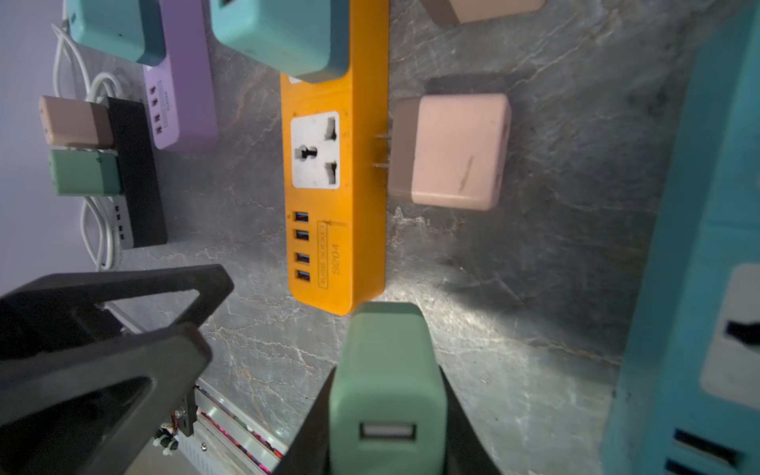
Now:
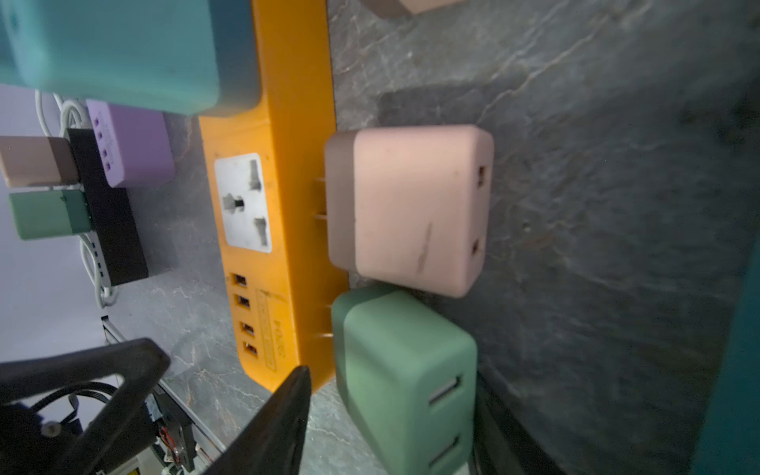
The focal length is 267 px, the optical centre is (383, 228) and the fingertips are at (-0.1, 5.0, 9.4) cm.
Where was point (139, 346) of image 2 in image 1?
[214, 268]
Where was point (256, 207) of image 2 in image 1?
[329, 153]
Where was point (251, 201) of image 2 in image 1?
[325, 149]
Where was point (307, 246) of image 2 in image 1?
[364, 187]
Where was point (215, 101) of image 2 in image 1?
[324, 66]
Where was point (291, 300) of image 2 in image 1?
[351, 225]
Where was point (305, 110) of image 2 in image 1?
[371, 84]
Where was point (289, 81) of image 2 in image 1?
[364, 61]
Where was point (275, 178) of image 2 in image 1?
[351, 130]
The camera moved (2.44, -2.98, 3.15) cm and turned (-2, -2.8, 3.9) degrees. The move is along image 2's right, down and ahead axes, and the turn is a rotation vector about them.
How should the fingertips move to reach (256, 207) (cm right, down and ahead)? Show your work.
Same point in image 1: (329, 153)
Lens distortion: small
Without the rotation = (329, 153) rotated by (2, 2.8, -3.9) degrees = (337, 147)
Parallax in x = 337 - 256 = 81 px
Pixels from centre = 337 - 383 = -46 px
Depth = (focal length × move right - pixels from centre × move ahead) / parallax = (267 × 2.44 - (-46) × 3.15) / 81 = (651.48 - (-144.9)) / 81 = 796.38 / 81 = 9.8 cm
Right of the camera = (x - centre x) × depth / focal length = (256 - 383) × 9.8 / 267 = -4.7 cm
Down from the camera = (y - centre y) × depth / focal length = (207 - 228) × 9.8 / 267 = -0.8 cm
From the fingertips = (right, down, depth) - fingertips = (-4.7, -0.8, 9.8) - (-0.1, 5.0, 9.4) = (-4.6, -5.8, 0.4) cm
If I closed now, would that point be between the fingertips? no
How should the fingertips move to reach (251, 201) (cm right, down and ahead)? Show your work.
Same point in image 1: (325, 149)
Lens distortion: small
Without the rotation = (325, 149) rotated by (2, 2.8, -3.9) degrees = (332, 143)
Parallax in x = 332 - 251 = 81 px
Pixels from centre = 332 - 383 = -51 px
Depth = (focal length × move right - pixels from centre × move ahead) / parallax = (267 × 2.44 - (-51) × 3.15) / 81 = (651.48 - (-160.65)) / 81 = 812.13 / 81 = 10.0 cm
Right of the camera = (x - centre x) × depth / focal length = (251 - 383) × 10.0 / 267 = -4.9 cm
Down from the camera = (y - centre y) × depth / focal length = (201 - 228) × 10.0 / 267 = -1.0 cm
From the fingertips = (right, down, depth) - fingertips = (-4.9, -1.0, 10.0) - (-0.1, 5.0, 9.4) = (-4.8, -6.0, 0.6) cm
If I closed now, would that point be between the fingertips? no
